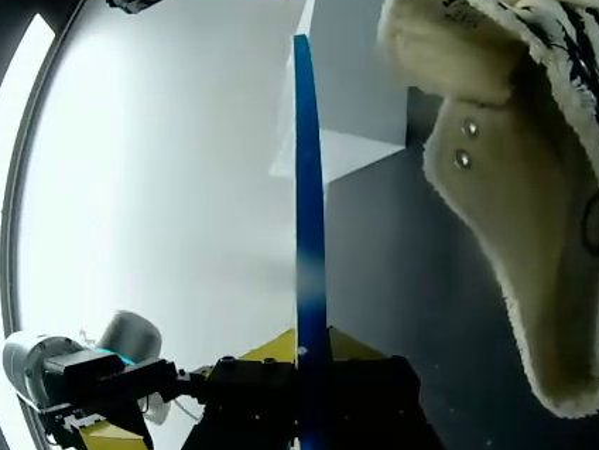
the insole at (310, 256) compared to the surface at (341, 237), nearer: insole at (310, 256)
spatial distance the shoe at (540, 171) to the surface at (235, 351) (inches): 63.4
distance from camera to the surface at (62, 234) (inches): 52.0
